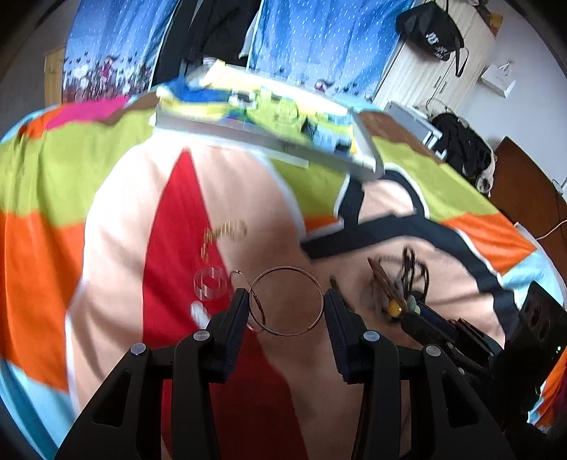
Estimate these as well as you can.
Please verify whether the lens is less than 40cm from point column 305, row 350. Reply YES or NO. YES
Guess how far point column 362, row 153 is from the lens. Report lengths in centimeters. 37.3
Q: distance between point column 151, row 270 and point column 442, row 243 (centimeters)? 47.9
